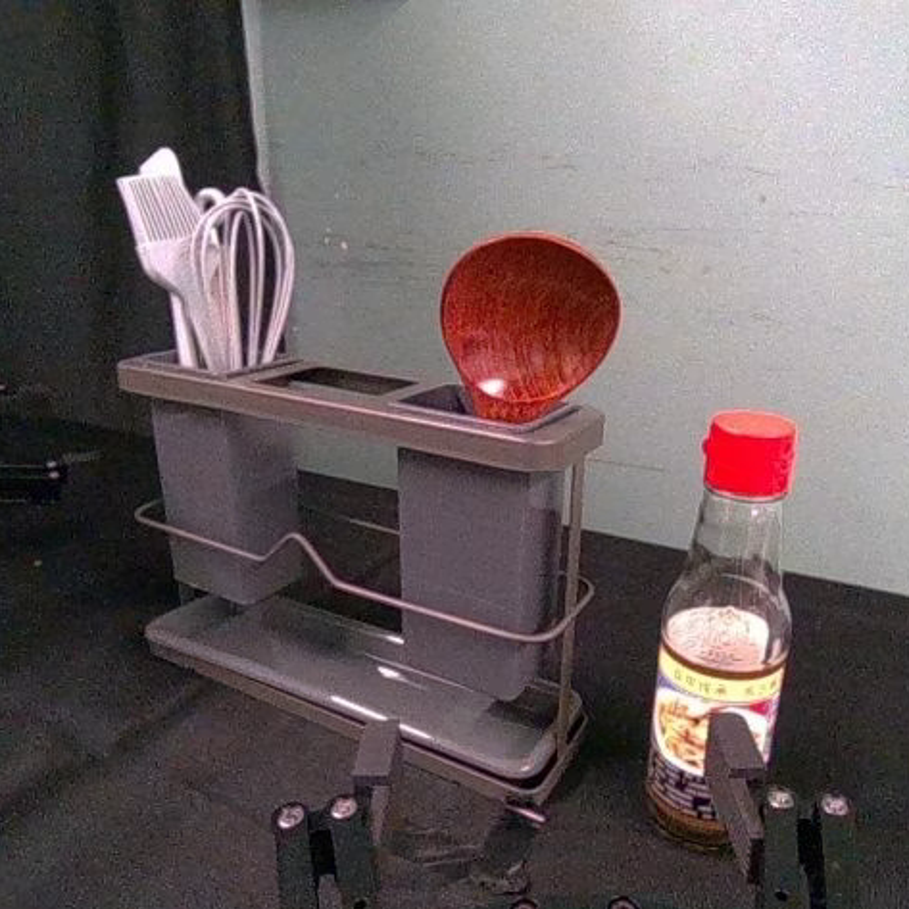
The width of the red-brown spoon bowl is sixty-five millimetres.
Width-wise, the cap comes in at twenty-six millimetres.
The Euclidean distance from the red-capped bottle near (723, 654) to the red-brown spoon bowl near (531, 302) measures one hundred thirty-six millimetres.
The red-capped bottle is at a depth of two hundred fifty-two millimetres.
